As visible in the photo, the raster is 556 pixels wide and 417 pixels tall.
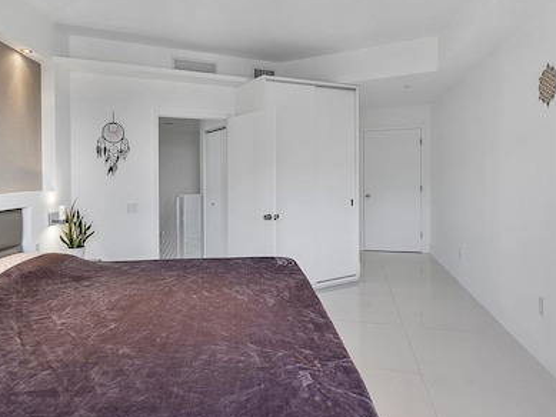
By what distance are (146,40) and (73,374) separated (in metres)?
3.02

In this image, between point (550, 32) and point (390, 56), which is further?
point (390, 56)

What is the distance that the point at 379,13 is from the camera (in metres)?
2.87

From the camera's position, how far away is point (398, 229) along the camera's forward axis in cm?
551

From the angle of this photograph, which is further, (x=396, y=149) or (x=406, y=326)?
(x=396, y=149)

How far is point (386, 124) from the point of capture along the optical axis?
5327 mm

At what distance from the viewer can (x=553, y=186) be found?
2.41 m

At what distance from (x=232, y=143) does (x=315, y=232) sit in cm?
127

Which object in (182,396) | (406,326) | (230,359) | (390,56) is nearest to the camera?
(182,396)

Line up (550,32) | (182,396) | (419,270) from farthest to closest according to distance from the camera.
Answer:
(419,270) → (550,32) → (182,396)

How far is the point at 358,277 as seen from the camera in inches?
162

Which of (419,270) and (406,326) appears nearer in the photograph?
(406,326)

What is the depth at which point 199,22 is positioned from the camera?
2.75 m

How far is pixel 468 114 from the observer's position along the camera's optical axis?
374cm

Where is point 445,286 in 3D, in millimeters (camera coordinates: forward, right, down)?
(4081, 1678, 774)

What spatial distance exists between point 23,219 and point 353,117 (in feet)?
10.8

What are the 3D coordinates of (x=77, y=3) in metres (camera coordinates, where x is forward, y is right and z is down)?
(2.24, -1.54, -1.58)

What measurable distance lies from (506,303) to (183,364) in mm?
2840

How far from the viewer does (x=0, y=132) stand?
1995 millimetres

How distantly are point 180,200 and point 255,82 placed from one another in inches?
78.9

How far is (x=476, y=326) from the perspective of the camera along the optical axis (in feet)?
10.3

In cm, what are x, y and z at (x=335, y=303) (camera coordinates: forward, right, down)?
(347, 48, 86)

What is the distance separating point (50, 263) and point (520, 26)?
3520 millimetres
